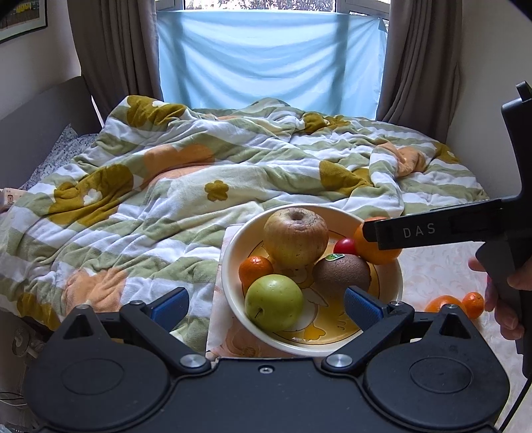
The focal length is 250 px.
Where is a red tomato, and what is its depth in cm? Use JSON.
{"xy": [346, 245], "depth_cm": 27.7}
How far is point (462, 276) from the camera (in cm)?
27.0
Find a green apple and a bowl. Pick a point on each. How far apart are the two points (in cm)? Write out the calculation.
Green apple: pixel (274, 299), depth ≈ 20.6 cm
Bowl: pixel (324, 326), depth ≈ 23.2 cm
Gap in the image plane ≈ 6.4 cm
Depth gap = 23.2 − 20.6 = 2.6 cm
Total distance = √(gap in the image plane² + depth gap²) = √(6.4² + 2.6²) = 6.9 cm
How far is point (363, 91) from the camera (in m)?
1.23
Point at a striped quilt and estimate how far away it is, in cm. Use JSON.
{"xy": [130, 221], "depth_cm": 62.1}
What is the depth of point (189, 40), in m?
1.01
